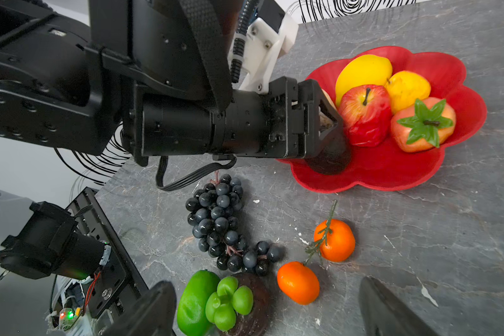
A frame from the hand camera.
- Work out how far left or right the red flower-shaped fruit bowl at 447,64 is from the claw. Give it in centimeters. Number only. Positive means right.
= 23.0
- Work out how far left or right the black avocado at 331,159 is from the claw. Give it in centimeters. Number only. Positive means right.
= 8.5
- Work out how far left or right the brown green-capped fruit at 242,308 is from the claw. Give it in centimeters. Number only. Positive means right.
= -2.0
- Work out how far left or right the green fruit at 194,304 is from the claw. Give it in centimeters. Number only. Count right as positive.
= -7.5
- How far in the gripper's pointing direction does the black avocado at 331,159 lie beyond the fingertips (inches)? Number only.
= 7.2
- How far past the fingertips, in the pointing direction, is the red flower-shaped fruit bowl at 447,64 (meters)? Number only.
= 0.229
